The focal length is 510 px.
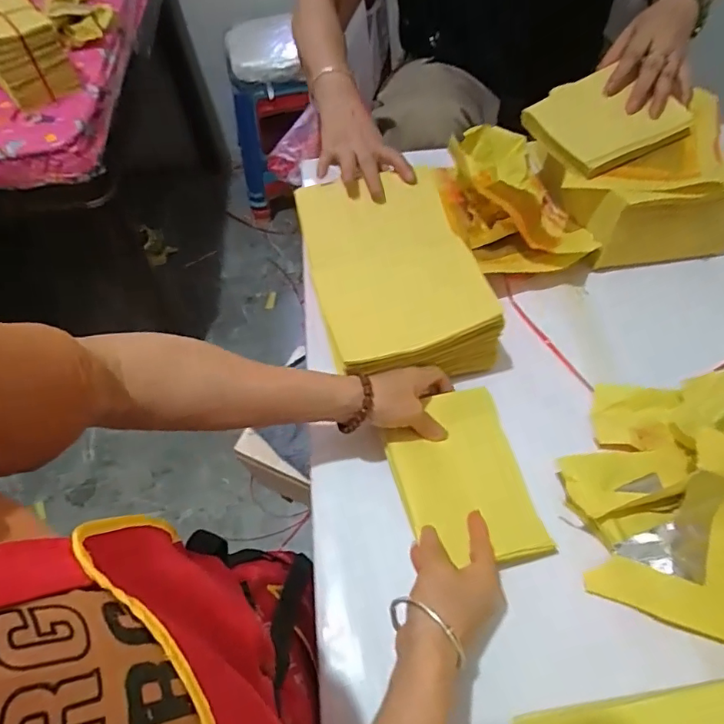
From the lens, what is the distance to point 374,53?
117.1cm

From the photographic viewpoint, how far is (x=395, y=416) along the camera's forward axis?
0.440 metres

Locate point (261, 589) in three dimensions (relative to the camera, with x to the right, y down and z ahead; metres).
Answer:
(-0.091, 0.207, 0.462)

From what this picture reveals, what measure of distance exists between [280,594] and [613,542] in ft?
1.001

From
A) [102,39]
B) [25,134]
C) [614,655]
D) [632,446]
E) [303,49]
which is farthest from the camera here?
[102,39]

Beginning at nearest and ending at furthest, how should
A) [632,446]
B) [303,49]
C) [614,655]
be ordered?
[614,655], [632,446], [303,49]

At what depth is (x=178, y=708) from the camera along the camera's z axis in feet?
0.605

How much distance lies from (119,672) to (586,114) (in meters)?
0.700

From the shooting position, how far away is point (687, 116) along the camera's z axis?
600mm

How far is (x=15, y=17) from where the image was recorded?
3.130 feet

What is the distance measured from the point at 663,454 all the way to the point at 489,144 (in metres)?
0.436

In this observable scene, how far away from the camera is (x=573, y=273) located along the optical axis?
24.18 inches

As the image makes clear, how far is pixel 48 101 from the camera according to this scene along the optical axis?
996mm

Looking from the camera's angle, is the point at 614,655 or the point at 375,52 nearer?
the point at 614,655

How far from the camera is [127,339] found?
0.367m

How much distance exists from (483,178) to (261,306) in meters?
1.203

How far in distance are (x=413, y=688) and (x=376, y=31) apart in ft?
4.045

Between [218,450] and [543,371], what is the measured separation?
3.743 feet

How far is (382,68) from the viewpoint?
1.212 m

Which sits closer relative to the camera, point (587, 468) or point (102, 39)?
point (587, 468)

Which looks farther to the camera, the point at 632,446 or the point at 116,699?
the point at 632,446

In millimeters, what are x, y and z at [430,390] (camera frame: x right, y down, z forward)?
(68, 29, 506)

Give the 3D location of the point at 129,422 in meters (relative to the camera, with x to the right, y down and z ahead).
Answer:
(-0.168, 0.044, 0.368)
